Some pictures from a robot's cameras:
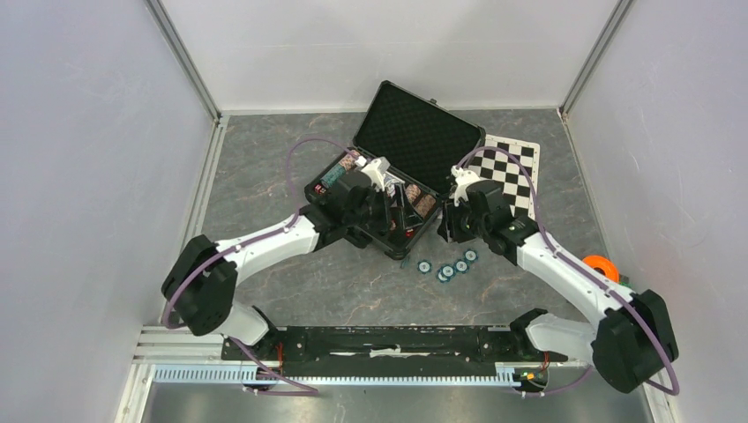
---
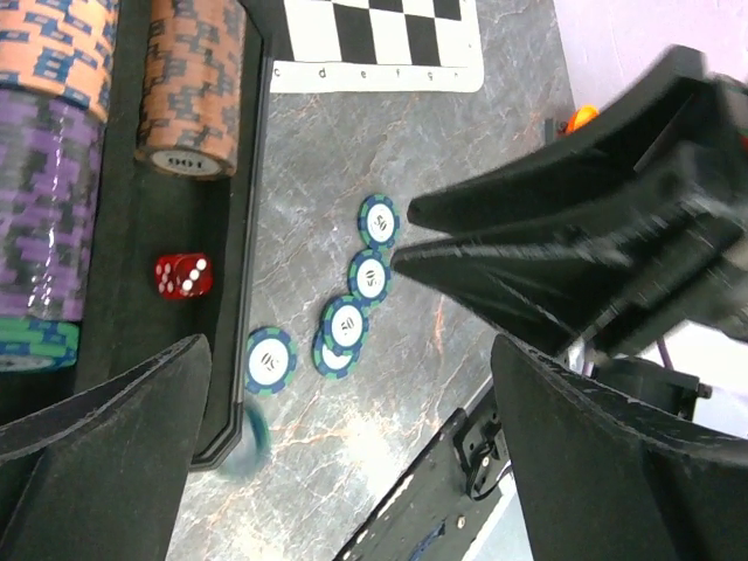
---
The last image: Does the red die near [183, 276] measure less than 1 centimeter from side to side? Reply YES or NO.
NO
